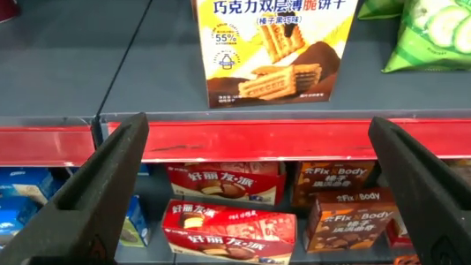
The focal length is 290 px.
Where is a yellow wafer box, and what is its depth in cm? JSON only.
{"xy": [275, 17], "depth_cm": 20.9}
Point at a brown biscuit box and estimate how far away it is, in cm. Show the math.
Location: (328, 176)
Endpoints: (296, 184), (364, 183)
Size in the image = sqrt((364 - 296)^2 + (184 - 183)^2) = 68 px
True size: about 13.6 cm
Depth = focal length * true size / size in the image = 290 * 13.6 / 68 = 58.0 cm
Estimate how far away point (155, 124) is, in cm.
25.7
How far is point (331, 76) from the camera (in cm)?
25.8
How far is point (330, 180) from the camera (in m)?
0.57
